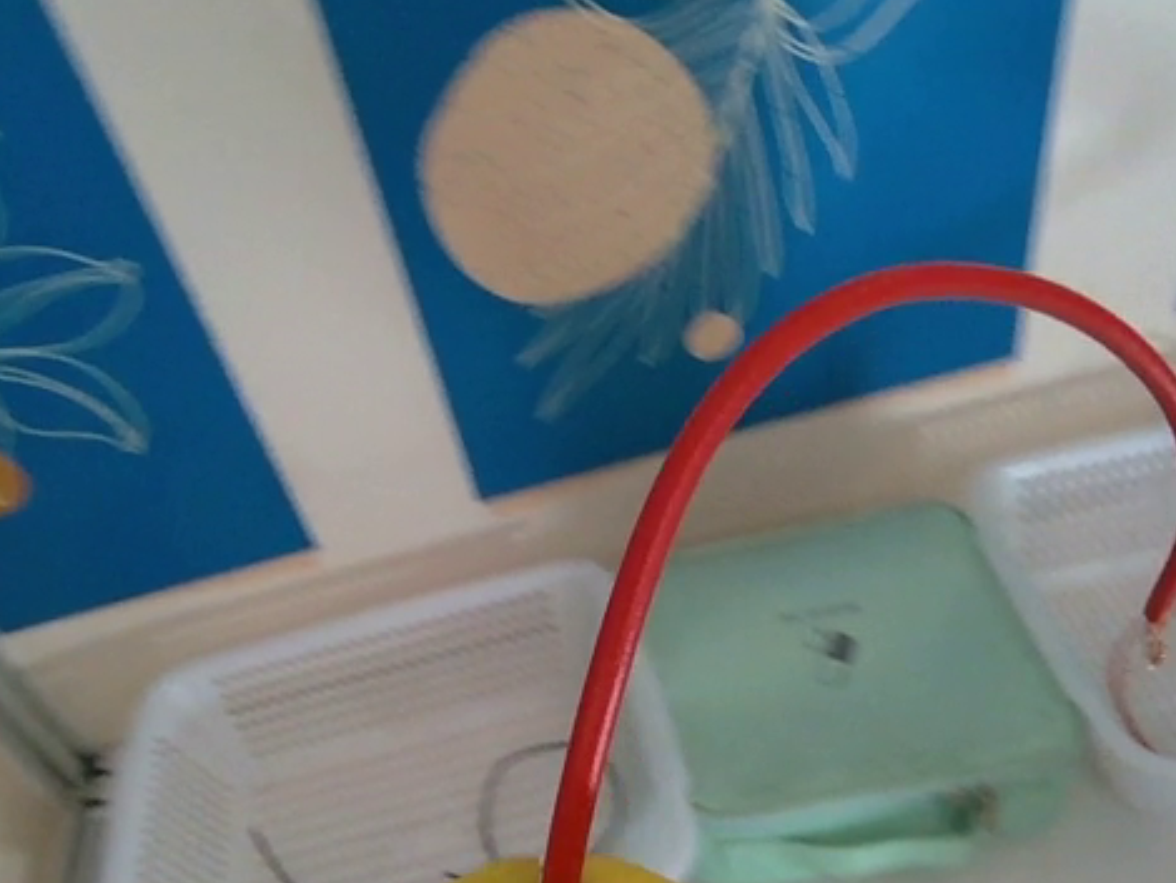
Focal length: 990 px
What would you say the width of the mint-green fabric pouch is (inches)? 8.6
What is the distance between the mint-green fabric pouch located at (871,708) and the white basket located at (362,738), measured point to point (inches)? 14.5
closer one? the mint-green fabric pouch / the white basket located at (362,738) mint-green fabric pouch
